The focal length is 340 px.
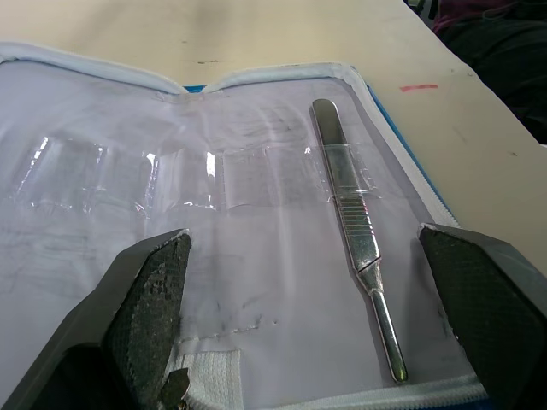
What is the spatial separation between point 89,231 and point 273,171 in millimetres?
62

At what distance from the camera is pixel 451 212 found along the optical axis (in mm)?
115

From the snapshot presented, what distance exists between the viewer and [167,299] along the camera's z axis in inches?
3.06

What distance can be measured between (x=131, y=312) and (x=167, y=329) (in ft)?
0.057

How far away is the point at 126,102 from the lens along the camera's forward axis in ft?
0.498

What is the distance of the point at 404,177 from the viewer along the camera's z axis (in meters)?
0.118

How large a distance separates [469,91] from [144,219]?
6.65 inches

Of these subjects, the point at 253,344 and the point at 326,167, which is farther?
the point at 326,167

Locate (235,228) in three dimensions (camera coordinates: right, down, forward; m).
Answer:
(-0.012, 0.008, 0.104)

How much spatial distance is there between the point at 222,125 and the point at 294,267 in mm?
73

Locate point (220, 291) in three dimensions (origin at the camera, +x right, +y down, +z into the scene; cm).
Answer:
(-1.5, 2.4, 9.1)

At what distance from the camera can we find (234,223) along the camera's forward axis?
105mm

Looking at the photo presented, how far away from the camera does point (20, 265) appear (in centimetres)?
9.1

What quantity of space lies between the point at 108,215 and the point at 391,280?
0.286 ft

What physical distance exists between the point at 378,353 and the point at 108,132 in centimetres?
12.6

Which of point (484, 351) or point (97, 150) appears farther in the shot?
point (97, 150)

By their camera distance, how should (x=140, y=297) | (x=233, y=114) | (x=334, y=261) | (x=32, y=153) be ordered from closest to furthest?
(x=140, y=297)
(x=334, y=261)
(x=32, y=153)
(x=233, y=114)

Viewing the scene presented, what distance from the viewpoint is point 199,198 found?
112 mm

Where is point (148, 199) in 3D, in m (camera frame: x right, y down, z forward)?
(-0.042, -0.001, 0.112)

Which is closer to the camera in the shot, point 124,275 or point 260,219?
point 124,275

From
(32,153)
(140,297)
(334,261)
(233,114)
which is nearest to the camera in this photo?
(140,297)

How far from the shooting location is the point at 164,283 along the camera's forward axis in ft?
0.253

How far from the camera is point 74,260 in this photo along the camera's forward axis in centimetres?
9.4
